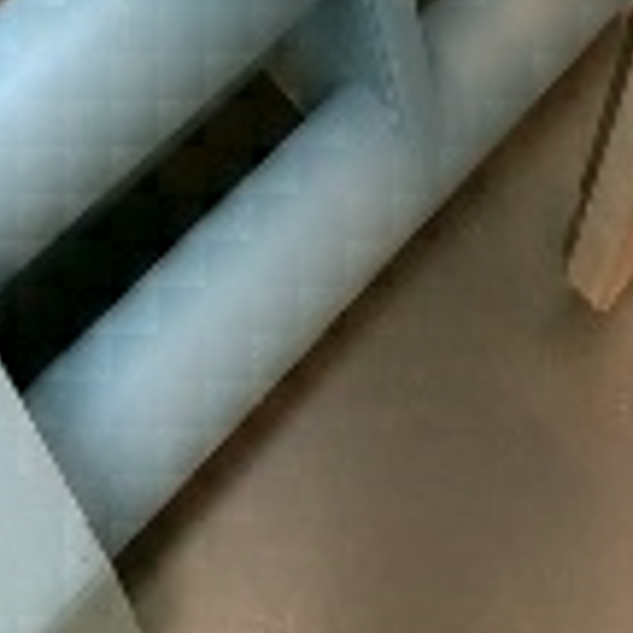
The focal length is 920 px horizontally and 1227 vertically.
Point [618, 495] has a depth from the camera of 12.8cm.
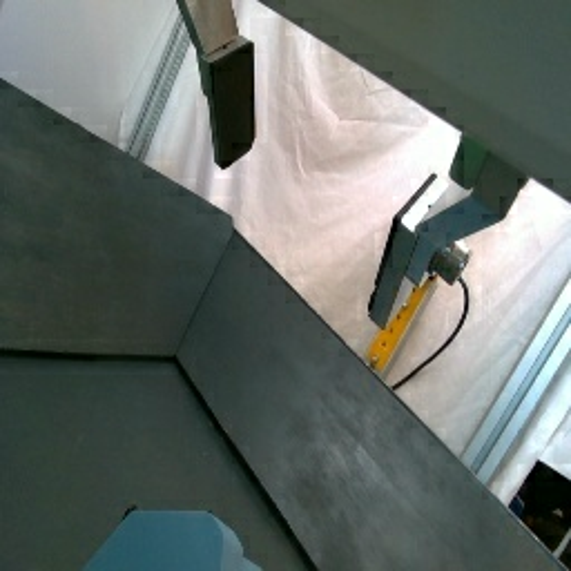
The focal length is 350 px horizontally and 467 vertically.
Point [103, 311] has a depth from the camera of 41.9cm.
